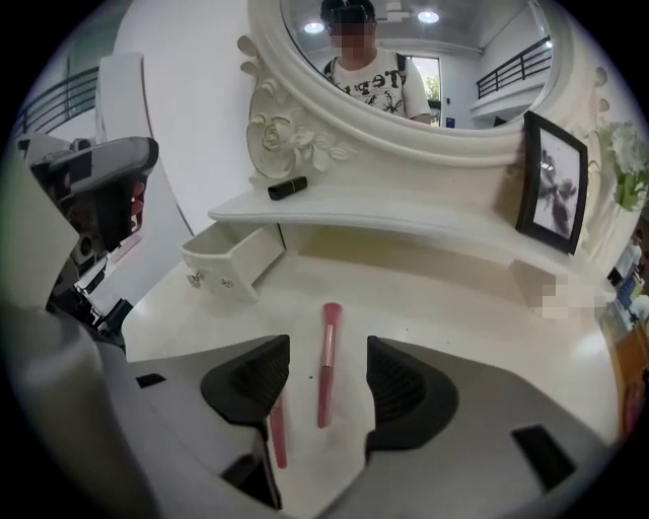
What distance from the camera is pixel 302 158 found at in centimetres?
23.9

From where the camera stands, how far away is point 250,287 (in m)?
0.182

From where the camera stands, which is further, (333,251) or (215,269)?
(333,251)

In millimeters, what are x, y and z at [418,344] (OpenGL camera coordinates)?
(92, -83, -130)

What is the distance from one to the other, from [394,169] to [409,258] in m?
0.138

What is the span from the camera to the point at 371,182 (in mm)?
224

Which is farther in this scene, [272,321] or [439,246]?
[439,246]

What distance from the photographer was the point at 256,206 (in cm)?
21.3

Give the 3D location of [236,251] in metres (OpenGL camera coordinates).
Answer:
(-0.105, 0.011, -0.165)

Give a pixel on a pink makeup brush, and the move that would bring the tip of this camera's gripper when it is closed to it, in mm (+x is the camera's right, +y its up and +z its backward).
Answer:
(327, 360), offset (8, -40, -23)

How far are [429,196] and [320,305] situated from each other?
8.71 inches

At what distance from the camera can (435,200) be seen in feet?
0.592

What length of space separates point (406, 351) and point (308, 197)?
21.2 cm

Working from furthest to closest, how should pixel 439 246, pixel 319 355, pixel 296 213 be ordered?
pixel 439 246, pixel 296 213, pixel 319 355

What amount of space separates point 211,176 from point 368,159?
557 mm

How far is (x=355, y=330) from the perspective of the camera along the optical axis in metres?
0.152

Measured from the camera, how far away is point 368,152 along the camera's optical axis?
19.4 centimetres

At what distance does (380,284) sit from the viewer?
195mm

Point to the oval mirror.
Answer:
[405, 61]
